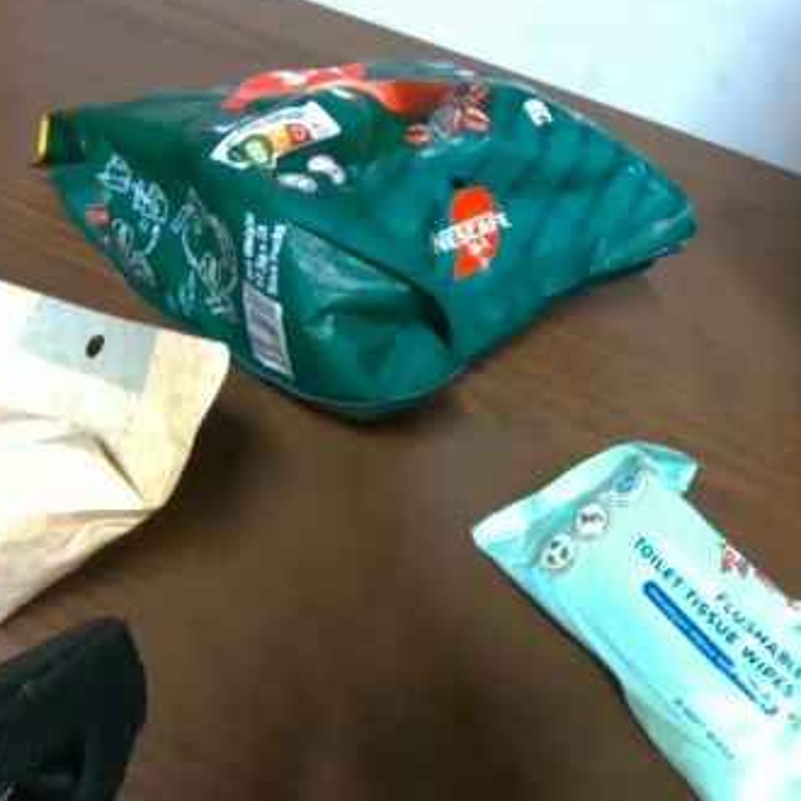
Based on the hand-eye camera, up or down to aim at the light blue wipes packet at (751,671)?

down

the 3d offset from hand to the green Nescafe bag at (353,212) in hand frame

5.7 cm to the left, then 0.5 cm up, then 20.3 cm forward

Along the approach direction, how far is the light blue wipes packet past the fingertips?

approximately 9.2 cm

In the left-right direction, how far is the light blue wipes packet from the fingers?

6.6 cm to the right

